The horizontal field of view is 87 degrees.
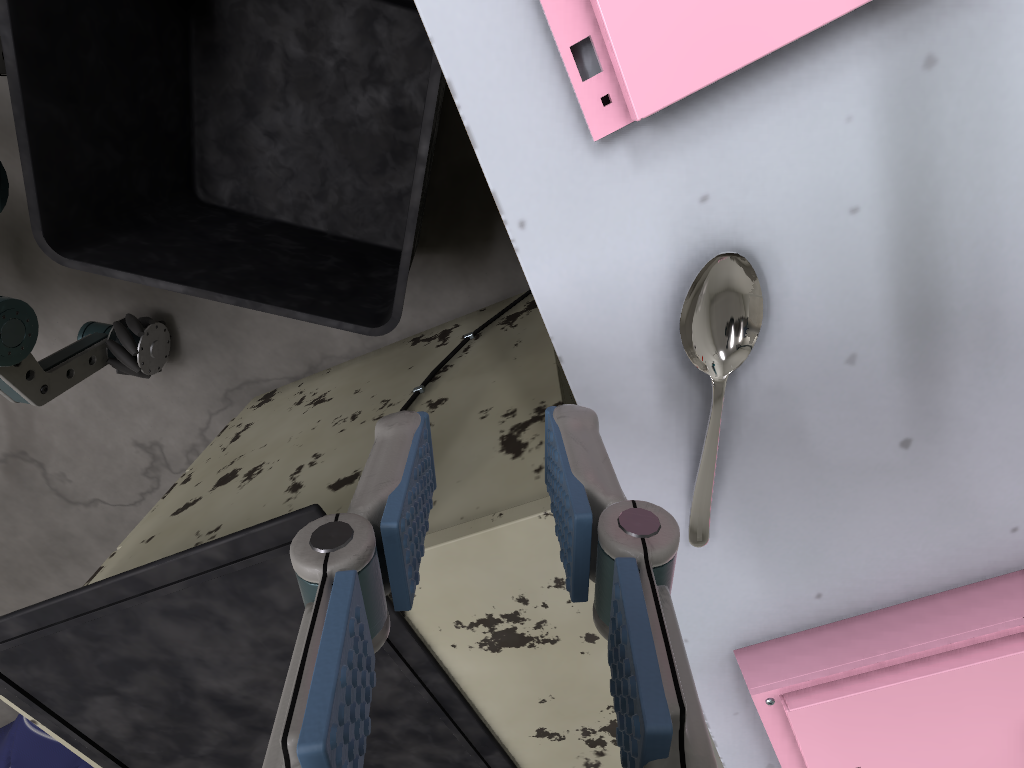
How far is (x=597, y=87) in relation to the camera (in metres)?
0.161

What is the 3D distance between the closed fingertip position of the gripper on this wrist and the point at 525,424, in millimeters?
442

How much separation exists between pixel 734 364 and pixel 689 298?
31 mm

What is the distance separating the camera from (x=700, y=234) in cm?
18.7

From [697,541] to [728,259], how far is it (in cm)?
13.2

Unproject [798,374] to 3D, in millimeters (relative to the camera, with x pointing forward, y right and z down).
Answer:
(212, 113, -4)

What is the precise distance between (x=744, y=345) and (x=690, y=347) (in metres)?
0.019

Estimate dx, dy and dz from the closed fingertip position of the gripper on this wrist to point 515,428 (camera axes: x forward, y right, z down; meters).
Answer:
(0.442, 0.009, 0.024)

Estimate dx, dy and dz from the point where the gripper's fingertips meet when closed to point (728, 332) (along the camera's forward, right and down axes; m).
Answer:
(0.065, 0.086, -0.043)

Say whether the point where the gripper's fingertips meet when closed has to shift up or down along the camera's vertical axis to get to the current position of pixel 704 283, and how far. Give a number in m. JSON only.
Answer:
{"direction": "up", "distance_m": 0.059}

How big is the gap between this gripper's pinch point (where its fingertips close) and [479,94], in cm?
11.8

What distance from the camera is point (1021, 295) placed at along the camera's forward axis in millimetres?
196

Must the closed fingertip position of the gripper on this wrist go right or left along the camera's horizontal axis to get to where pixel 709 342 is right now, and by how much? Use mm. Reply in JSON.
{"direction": "right", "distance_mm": 79}

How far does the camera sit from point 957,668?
24.3 cm

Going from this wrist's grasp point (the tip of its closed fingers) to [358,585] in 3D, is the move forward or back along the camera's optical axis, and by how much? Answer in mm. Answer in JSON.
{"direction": "back", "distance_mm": 41}

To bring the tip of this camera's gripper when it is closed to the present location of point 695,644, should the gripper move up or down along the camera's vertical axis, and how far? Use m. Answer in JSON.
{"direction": "down", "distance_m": 0.114}

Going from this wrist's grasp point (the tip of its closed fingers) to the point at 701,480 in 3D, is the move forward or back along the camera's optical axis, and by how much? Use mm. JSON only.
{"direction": "forward", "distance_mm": 94}

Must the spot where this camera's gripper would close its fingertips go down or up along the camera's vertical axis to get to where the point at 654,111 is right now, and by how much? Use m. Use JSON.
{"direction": "up", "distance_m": 0.103}

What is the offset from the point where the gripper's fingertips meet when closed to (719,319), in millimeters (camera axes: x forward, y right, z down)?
(64, 82, -47)

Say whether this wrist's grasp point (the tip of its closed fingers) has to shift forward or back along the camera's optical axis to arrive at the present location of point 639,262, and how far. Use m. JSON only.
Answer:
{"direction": "forward", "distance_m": 0.057}
